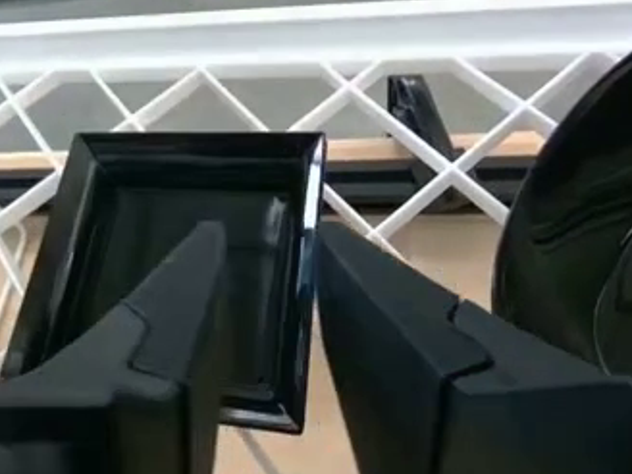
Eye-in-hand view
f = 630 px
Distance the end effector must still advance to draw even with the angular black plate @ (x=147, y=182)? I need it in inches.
1.9
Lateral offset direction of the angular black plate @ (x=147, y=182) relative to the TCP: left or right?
left
